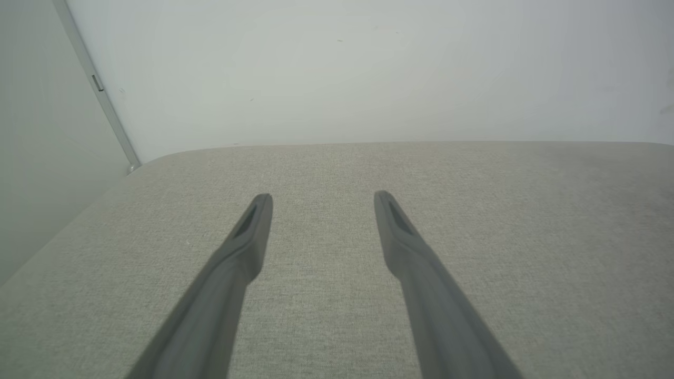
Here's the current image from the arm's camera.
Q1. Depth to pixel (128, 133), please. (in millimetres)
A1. 646 mm

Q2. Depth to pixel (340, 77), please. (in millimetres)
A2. 569 mm

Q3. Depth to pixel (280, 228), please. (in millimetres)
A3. 274 mm

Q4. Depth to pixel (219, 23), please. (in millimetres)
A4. 513 mm

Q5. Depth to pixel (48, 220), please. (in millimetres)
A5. 453 mm

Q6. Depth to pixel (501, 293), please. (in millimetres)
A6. 207 mm

